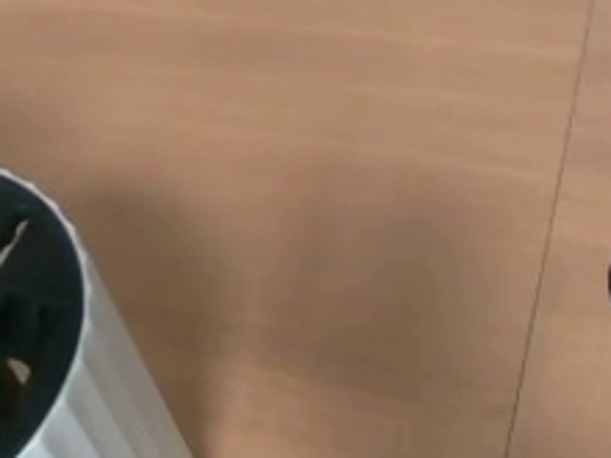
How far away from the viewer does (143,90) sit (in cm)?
62.7

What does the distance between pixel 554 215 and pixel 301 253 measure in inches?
5.51

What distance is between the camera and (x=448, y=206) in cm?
53.0

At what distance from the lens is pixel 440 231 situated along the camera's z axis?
0.52 meters

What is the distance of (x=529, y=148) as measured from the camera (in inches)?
21.76

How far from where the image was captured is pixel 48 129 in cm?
61.2

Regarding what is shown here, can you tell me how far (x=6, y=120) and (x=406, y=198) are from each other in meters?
0.28

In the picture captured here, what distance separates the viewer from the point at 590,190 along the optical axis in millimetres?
529

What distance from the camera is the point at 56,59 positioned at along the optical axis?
663mm

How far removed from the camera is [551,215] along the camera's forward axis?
51.9cm

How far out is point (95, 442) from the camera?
293 millimetres

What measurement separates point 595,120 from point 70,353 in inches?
15.28

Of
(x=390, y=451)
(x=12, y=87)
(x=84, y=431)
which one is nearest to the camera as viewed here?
(x=84, y=431)

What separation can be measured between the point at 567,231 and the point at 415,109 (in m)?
0.13

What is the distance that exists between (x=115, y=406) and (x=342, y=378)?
0.18 metres

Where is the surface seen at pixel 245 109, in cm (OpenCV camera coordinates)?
(-4.1, -7.7, 60.2)

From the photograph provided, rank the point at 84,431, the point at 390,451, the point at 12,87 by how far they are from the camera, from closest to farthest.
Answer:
the point at 84,431 < the point at 390,451 < the point at 12,87

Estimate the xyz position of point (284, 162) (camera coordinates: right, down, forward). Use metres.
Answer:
(-0.015, -0.040, 0.567)

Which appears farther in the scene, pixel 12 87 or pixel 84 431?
pixel 12 87

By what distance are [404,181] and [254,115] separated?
0.377ft

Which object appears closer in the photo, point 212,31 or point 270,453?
point 270,453

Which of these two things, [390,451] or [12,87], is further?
[12,87]

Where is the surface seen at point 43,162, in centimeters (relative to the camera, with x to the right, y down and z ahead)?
(-17.3, -4.4, 58.9)
